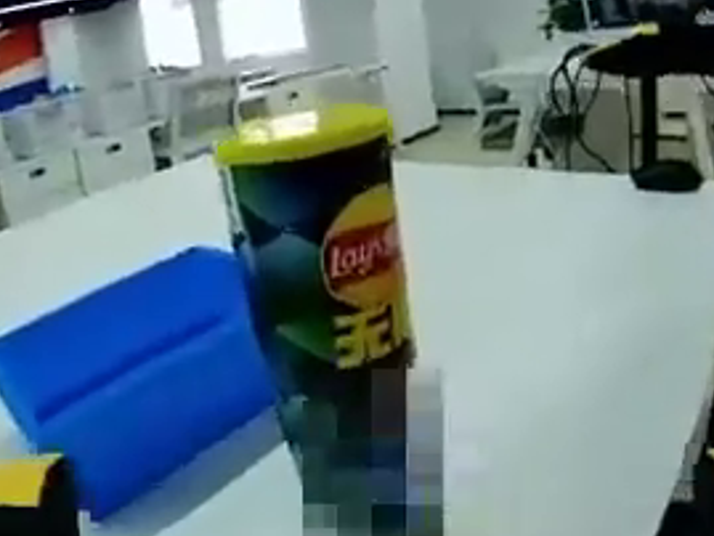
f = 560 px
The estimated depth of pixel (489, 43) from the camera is 4.79m.
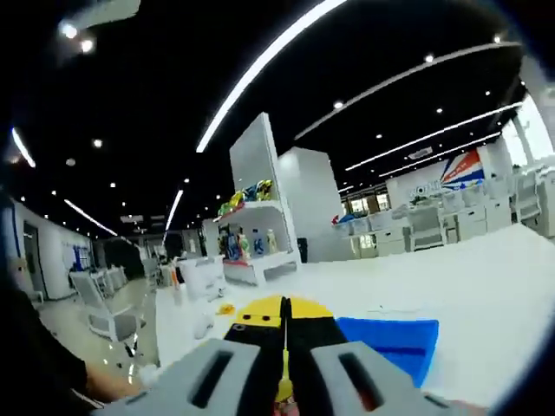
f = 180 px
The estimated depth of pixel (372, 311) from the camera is 0.43m.
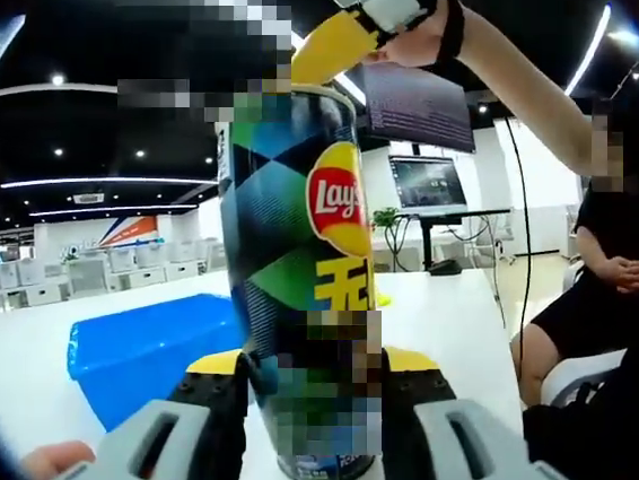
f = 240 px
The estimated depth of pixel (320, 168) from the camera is 0.08m.
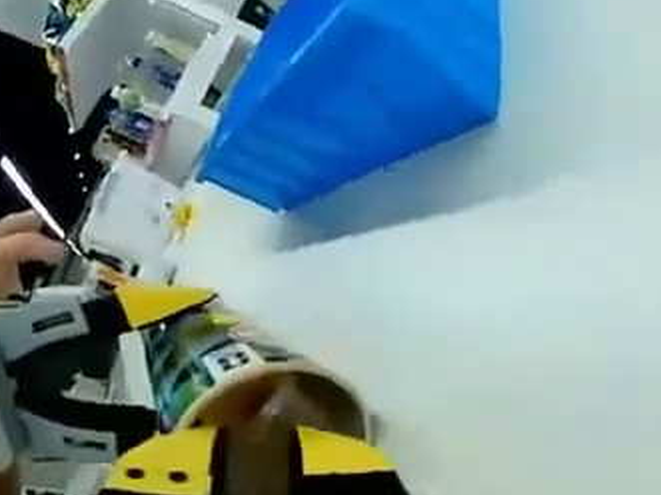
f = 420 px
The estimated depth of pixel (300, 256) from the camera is 0.26m.
